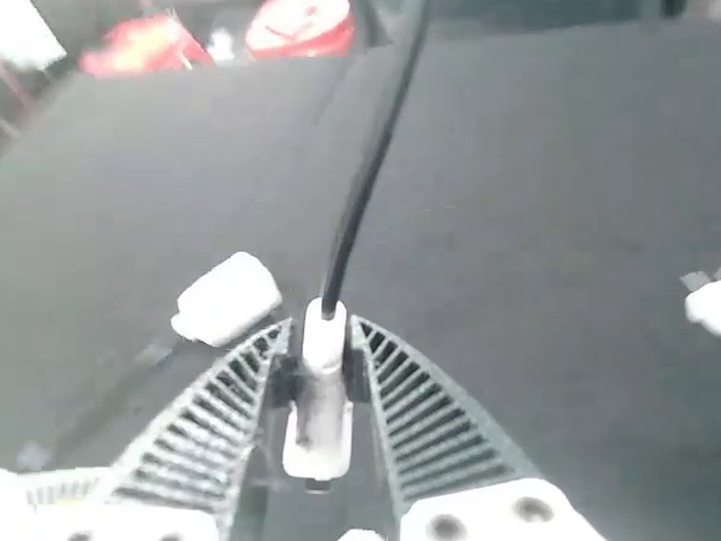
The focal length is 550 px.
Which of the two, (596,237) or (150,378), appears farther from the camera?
(150,378)

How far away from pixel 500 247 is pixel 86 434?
26.1 cm

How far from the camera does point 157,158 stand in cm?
53.8

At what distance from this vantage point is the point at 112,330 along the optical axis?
0.387 meters

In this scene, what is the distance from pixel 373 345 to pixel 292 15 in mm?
1650

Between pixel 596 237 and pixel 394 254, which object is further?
pixel 394 254

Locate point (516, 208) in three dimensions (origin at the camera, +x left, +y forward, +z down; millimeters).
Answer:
(-85, 301, -34)

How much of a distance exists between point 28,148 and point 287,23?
101.1 cm

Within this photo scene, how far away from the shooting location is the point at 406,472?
8.6 centimetres

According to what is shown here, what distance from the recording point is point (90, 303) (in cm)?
42.0

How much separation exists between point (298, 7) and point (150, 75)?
101.7 centimetres

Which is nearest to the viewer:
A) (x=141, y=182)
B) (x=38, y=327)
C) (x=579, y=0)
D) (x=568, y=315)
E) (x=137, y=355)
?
(x=568, y=315)

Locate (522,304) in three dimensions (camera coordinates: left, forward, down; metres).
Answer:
(-0.076, 0.260, 0.016)

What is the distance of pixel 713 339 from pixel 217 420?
20.0cm

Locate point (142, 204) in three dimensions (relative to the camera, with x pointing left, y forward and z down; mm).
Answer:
(192, 489, -58)

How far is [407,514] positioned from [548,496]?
0.065 feet

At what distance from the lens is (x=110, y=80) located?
2.531 feet

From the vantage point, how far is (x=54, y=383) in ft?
1.230

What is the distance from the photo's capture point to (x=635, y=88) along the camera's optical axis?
0.324 meters

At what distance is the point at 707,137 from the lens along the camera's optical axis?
27.9cm

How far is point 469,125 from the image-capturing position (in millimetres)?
366

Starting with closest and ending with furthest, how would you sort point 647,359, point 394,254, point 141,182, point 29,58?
point 647,359 → point 394,254 → point 141,182 → point 29,58
